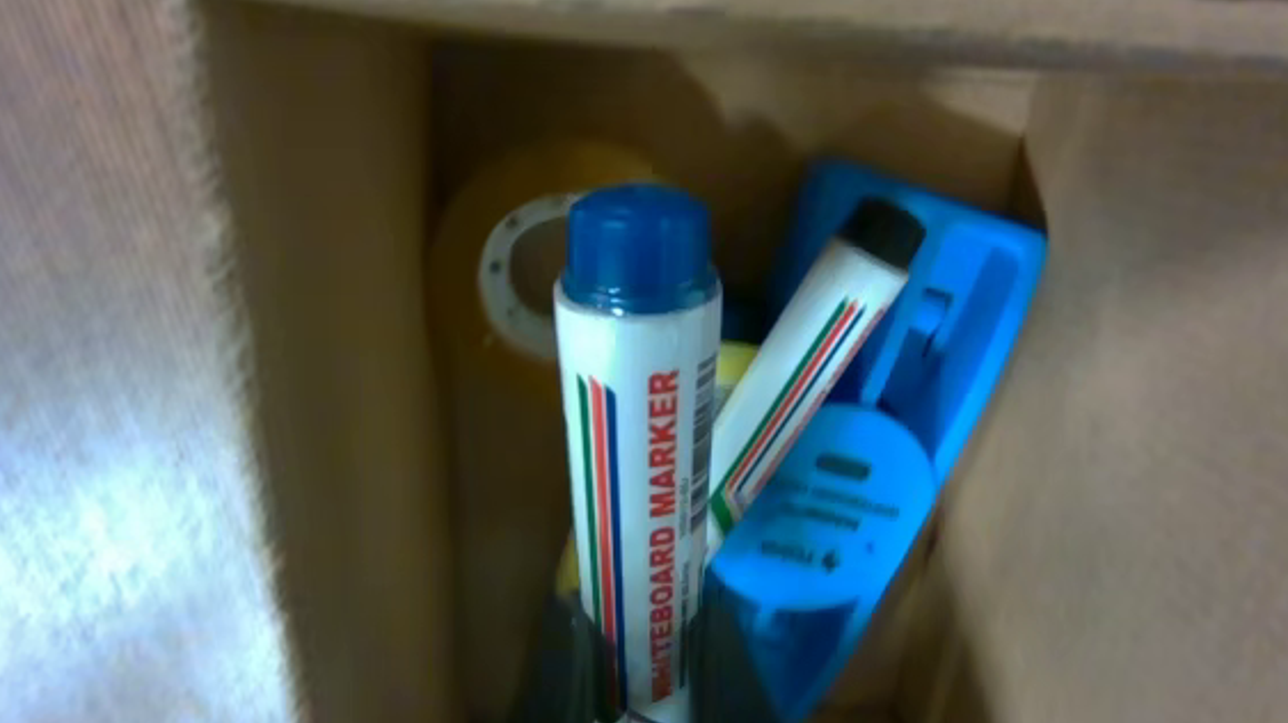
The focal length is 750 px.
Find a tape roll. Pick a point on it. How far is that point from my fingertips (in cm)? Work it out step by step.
Where the fingertips would meet: pixel (643, 636), depth ≈ 9.5 cm
Tape roll: pixel (497, 332), depth ≈ 15.6 cm
Ahead = object depth - fingertip depth = 15.6 - 9.5 = 6.1 cm
Right of the fingertips ≈ -3.1 cm
Down from the fingertips ≈ -4.1 cm
Straight-line distance = sqrt(ahead^2 + right^2 + down^2) = sqrt(6.1^2 + (-3.1)^2 + (-4.1)^2) = 8.0 cm
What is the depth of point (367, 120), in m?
0.11
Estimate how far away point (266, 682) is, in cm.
20.7
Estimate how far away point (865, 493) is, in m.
0.16
